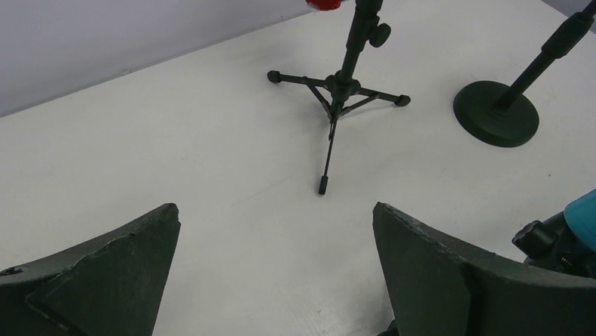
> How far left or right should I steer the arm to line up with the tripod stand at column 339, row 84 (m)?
right 0.066
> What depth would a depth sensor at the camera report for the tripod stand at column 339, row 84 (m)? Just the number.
0.366
